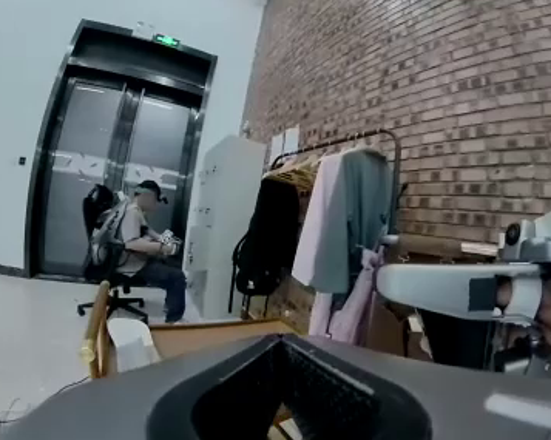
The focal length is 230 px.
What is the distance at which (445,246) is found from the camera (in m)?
0.43

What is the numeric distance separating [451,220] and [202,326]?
3.480 feet

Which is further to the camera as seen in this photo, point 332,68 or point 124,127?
point 124,127

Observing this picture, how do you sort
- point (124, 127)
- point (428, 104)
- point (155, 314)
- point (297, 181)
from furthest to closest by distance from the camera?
point (124, 127) → point (155, 314) → point (297, 181) → point (428, 104)

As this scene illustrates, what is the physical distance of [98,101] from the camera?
235.0 cm

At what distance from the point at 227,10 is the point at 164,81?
1619 millimetres

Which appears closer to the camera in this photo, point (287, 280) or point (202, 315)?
point (287, 280)

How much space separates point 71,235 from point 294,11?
383.8 centimetres

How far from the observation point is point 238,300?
2314mm

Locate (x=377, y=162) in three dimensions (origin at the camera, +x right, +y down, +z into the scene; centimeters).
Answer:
(43.0, -24.3, 92.9)

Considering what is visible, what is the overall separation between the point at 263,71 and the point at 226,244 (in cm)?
226.7

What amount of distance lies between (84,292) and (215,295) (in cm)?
150.4

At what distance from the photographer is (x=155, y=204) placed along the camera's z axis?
1.88 meters

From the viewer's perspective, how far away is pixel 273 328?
83.5cm

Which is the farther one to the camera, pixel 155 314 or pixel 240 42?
pixel 240 42

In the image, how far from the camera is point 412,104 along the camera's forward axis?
1.03 metres

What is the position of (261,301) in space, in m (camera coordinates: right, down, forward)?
(-0.126, 0.746, 2.047)

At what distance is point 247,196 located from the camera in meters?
2.29

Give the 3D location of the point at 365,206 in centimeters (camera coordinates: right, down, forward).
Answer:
(35.1, -5.6, 88.2)

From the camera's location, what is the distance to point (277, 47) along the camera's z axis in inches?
98.61

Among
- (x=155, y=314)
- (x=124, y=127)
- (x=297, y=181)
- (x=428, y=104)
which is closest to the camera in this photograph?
(x=428, y=104)

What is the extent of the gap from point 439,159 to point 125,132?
3.25 meters

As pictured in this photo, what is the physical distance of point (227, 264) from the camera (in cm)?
221.7
